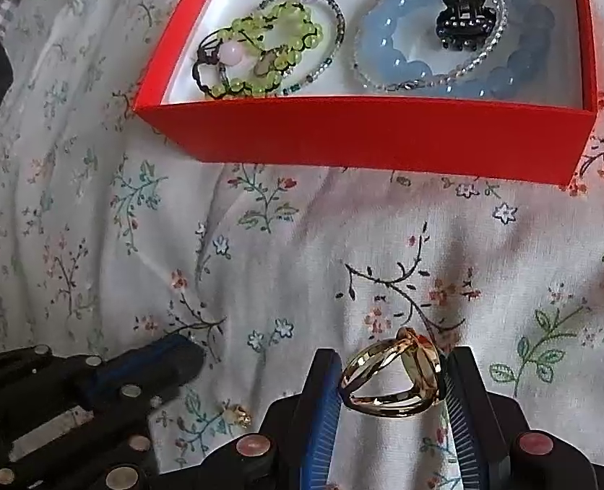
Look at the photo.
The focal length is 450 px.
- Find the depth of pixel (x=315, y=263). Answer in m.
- It's roughly 0.184 metres from the lens.
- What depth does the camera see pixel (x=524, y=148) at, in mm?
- I'd say 134 millimetres.
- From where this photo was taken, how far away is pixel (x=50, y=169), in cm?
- About 30.8 centimetres from the camera.
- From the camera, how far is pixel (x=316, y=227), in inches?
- Around 7.3 inches.
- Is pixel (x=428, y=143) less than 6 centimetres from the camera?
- no
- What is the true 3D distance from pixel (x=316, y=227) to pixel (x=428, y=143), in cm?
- Straight line: 5.9 centimetres.
